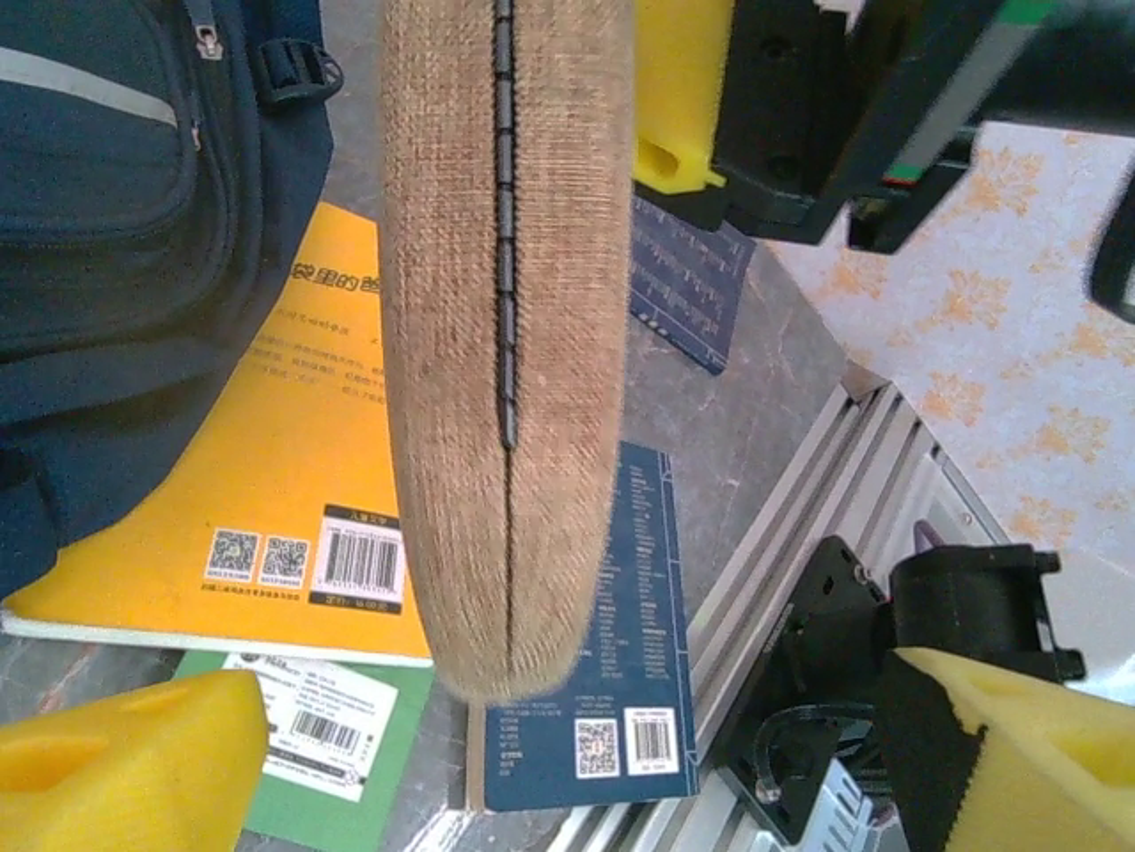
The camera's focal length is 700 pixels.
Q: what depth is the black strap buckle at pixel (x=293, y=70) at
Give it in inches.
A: 12.2 in
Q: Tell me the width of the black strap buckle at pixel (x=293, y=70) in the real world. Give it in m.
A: 0.039 m
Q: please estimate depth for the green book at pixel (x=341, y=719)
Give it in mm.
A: 258 mm
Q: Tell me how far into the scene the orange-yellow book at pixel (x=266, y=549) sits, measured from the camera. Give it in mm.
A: 249 mm
